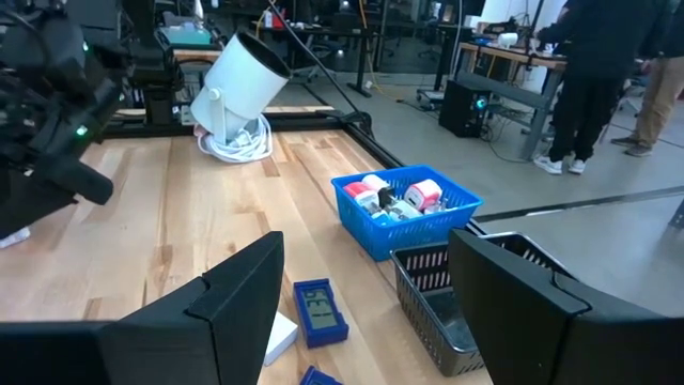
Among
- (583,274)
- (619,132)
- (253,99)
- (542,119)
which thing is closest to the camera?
(253,99)

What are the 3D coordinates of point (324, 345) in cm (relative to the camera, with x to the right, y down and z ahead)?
(-1.4, 12.7, 28.7)

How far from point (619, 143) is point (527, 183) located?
1977 mm

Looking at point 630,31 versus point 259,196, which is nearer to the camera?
point 259,196

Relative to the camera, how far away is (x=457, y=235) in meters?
0.098

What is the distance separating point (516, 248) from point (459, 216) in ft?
0.225

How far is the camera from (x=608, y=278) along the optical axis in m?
1.728

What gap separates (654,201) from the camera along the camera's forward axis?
2.568m

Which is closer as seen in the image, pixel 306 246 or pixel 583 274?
pixel 306 246

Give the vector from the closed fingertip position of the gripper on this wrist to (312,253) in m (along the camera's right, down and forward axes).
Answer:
(-0.042, 0.051, 0.283)

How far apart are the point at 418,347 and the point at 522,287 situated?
25.2 centimetres

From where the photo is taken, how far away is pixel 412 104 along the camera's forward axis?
4489mm

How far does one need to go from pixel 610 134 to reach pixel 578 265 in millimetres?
2891

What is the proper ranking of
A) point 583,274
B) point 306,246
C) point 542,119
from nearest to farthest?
point 306,246
point 583,274
point 542,119

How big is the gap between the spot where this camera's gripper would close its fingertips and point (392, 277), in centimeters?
27.3

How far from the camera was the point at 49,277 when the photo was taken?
1.073ft

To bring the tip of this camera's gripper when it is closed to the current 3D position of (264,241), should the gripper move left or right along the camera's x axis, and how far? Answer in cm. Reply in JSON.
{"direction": "left", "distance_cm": 3.2}

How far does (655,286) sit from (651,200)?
123.4cm

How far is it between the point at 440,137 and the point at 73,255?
3.414 m

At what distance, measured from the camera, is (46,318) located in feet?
0.943

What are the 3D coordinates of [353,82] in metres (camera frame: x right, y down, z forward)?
(0.167, -1.475, 4.691)

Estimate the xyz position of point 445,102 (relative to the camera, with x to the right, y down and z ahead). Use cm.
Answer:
(108.6, -94.0, 362.0)

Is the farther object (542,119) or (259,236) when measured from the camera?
(542,119)

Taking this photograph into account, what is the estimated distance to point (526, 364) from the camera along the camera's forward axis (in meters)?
0.069

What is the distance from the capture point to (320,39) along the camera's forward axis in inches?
167.13

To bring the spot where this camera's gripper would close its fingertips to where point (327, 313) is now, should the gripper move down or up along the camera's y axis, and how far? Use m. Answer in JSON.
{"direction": "down", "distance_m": 0.088}

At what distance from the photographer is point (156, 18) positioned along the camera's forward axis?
1.905 feet
